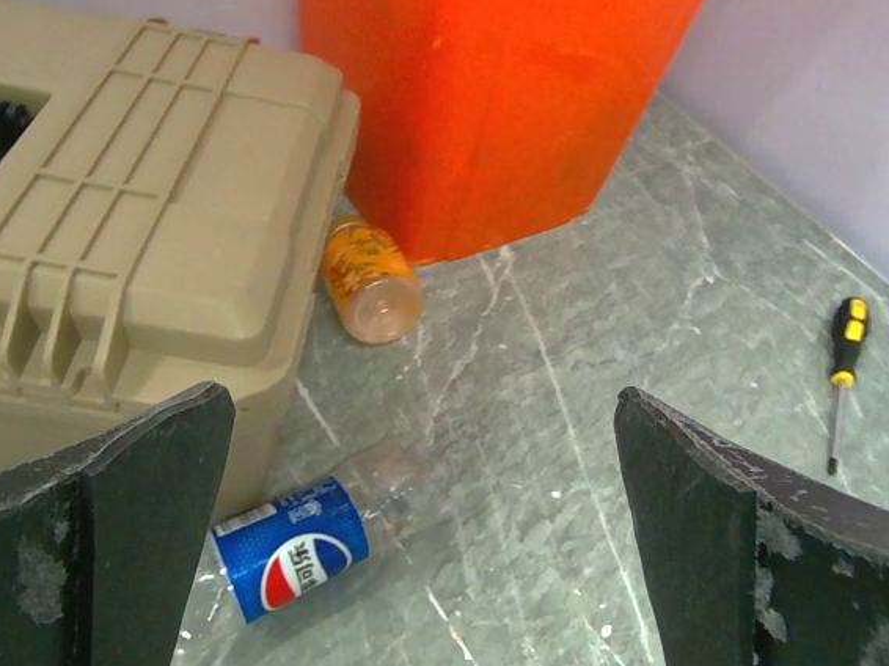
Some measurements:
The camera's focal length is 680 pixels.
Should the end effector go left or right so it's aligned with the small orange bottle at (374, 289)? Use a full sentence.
Relative to the end effector, the small orange bottle at (374, 289) falls on the left.
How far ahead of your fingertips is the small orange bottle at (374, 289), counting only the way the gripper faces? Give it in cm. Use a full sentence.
Along where the gripper points, the separation between its tips and the small orange bottle at (374, 289) is 24.3 cm.
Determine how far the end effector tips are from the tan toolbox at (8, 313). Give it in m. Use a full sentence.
The straight-line distance between the gripper tips and the tan toolbox at (8, 313) is 0.194 m.
